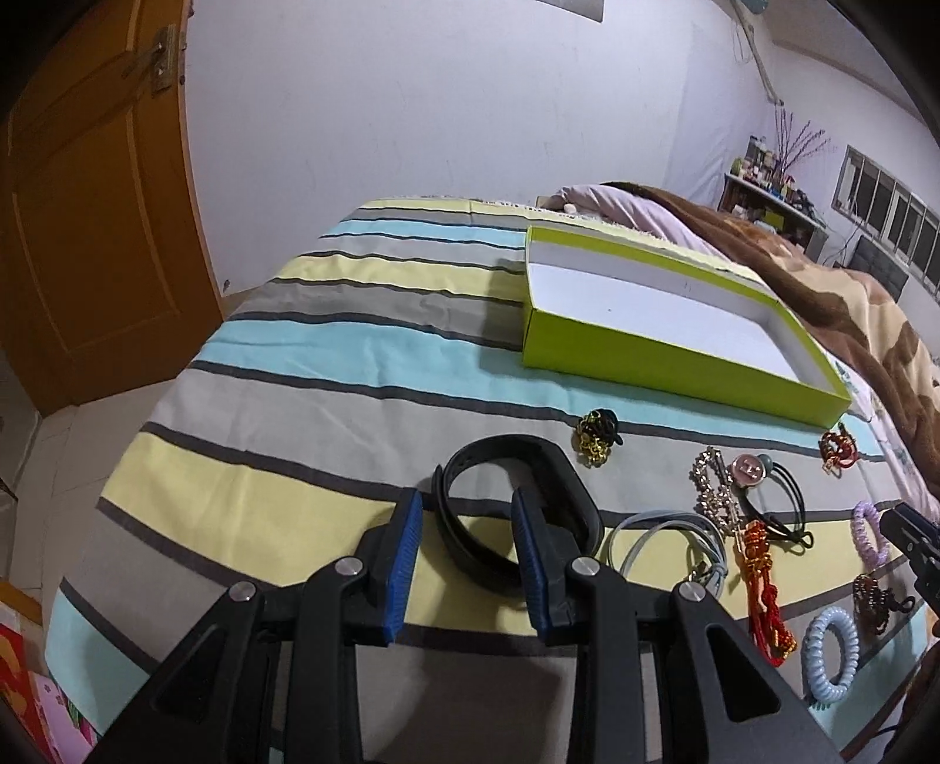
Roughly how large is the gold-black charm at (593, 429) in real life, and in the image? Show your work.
Actual size ~ 2.2 cm
Endpoints: (584, 415), (609, 455)
Apparent size = sqrt((609 - 584)**2 + (455 - 415)**2) = 47 px
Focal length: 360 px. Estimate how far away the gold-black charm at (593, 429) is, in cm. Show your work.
Distance from the camera = focal length * actual size / apparent size = 360 * 2.2 / 47 = 16.9 cm
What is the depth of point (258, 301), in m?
0.22
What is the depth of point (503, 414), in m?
0.17
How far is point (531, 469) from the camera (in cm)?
14.7
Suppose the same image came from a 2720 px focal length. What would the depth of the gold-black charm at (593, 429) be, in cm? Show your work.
Distance from the camera = focal length * actual size / apparent size = 2720 * 2.2 / 47 = 127.3 cm
